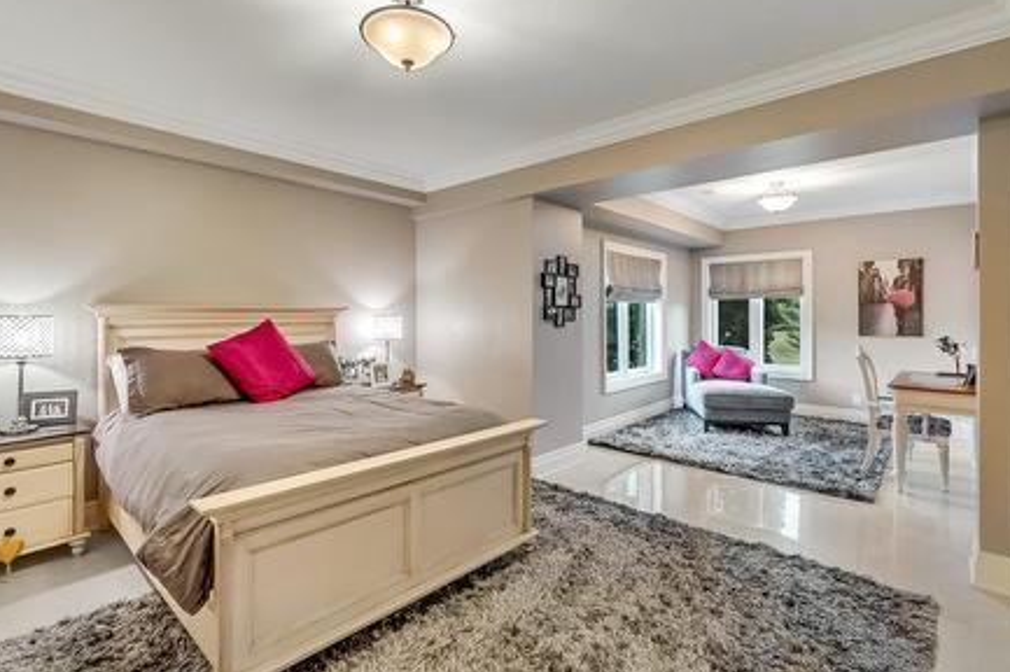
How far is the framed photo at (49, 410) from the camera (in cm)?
297.8
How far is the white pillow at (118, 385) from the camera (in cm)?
305.9
